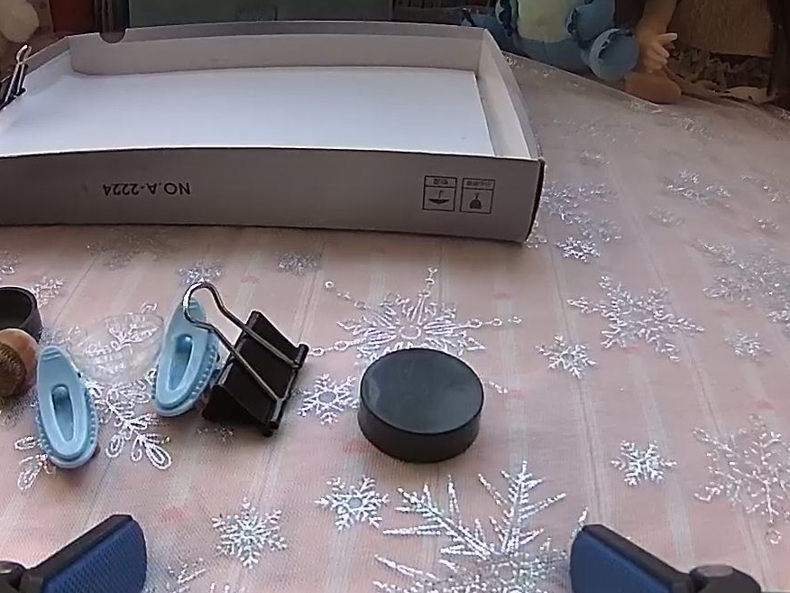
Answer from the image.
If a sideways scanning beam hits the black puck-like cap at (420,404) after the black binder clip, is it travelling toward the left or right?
Right
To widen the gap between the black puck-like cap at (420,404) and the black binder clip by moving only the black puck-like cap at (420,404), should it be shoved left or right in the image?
Right
